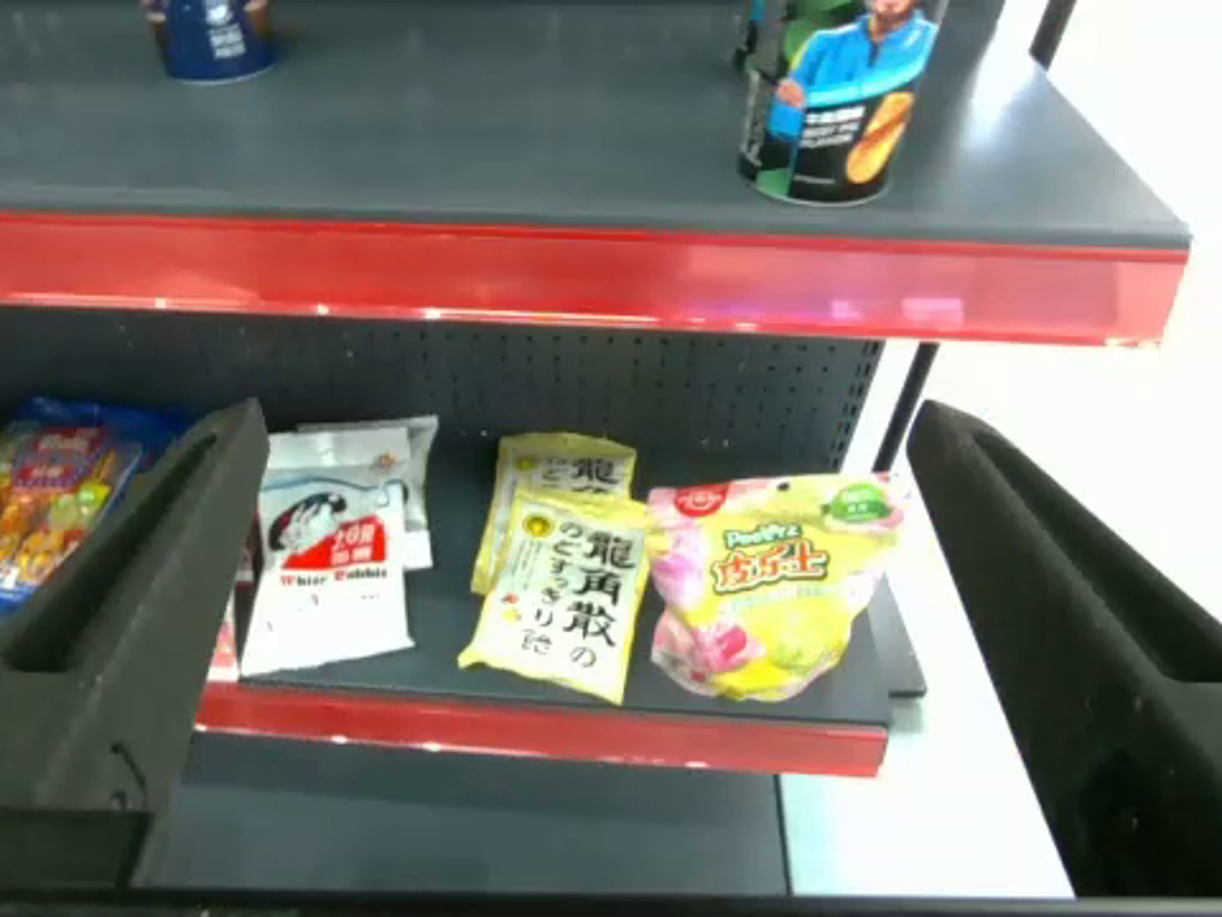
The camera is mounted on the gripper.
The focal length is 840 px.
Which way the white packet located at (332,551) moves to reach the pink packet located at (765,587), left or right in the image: right.
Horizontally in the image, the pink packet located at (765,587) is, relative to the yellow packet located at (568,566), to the right.
